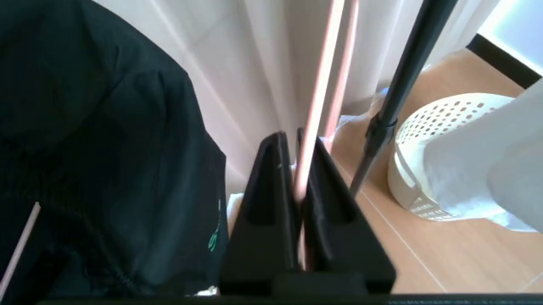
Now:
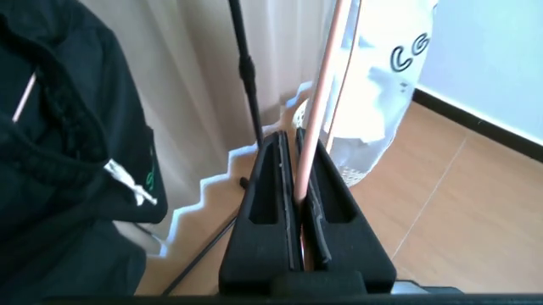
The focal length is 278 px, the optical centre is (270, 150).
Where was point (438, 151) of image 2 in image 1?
out of view
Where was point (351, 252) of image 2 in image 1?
on the gripper
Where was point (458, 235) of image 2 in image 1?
out of view
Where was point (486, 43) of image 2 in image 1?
out of view
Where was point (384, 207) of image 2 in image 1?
[485, 259]
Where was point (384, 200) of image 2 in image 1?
[487, 250]
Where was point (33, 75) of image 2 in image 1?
[40, 204]
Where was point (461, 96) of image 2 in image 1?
out of view
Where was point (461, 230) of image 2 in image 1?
out of view
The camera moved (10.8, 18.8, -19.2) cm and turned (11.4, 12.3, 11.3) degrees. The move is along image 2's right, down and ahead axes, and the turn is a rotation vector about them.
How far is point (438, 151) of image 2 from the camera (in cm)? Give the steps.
Same point in image 1: out of view, so can't triangulate
Depth ≈ 129.3 cm
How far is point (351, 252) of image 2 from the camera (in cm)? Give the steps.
Same point in image 1: it moves with the camera, so can't triangulate
Depth ≈ 7.1 cm
